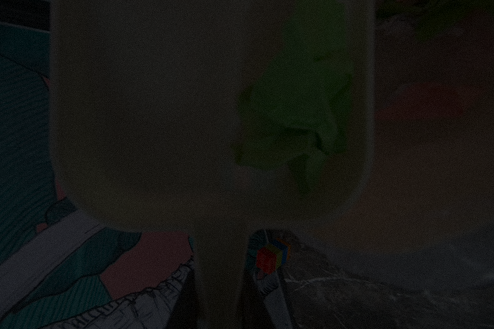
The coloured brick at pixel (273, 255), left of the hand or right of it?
right
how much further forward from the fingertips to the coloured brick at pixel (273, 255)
215 mm
